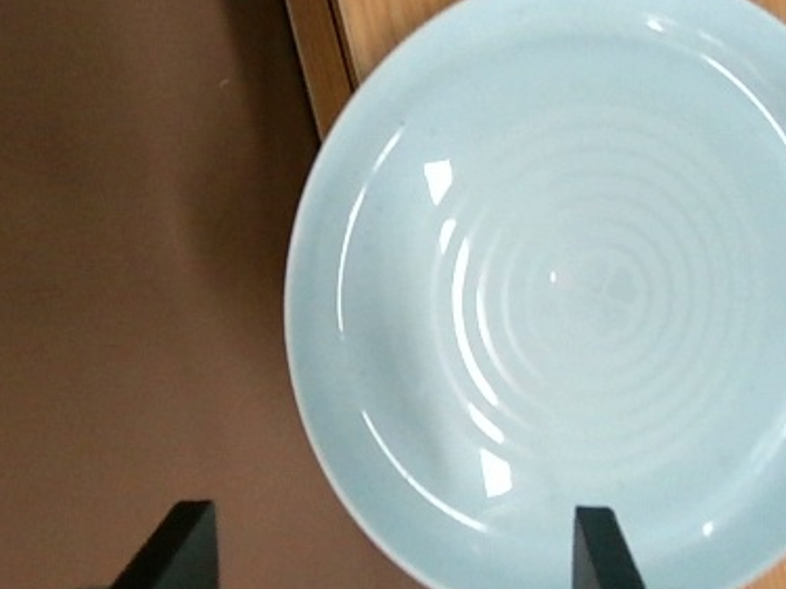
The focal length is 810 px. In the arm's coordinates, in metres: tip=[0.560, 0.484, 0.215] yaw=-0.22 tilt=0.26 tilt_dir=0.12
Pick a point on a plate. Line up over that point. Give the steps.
Plate: at (596, 260)
Where the gripper would land: (362, 464)
Error right in the image ≈ 0.071 m
Error up in the image ≈ 0.054 m
Image right, in the arm's axes = (cos(yaw), sin(yaw)) = (cos(-0.22), sin(-0.22)) = (0.976, -0.218)
Image up, in the arm's axes = (-sin(yaw), cos(yaw)) = (0.218, 0.976)
Move = error right * image right + error up * image up = 0.071 * (0.976, -0.218) + 0.054 * (0.218, 0.976) = (0.081, 0.037) m
Goal = tip + move = (0.560, 0.484) + (0.081, 0.037) = (0.641, 0.521) m
Distance to move = sqrt(0.081^2 + 0.037^2) = 0.089 m
Already lined up (within 0.02 m)? 0.089 >= 0.02, so no
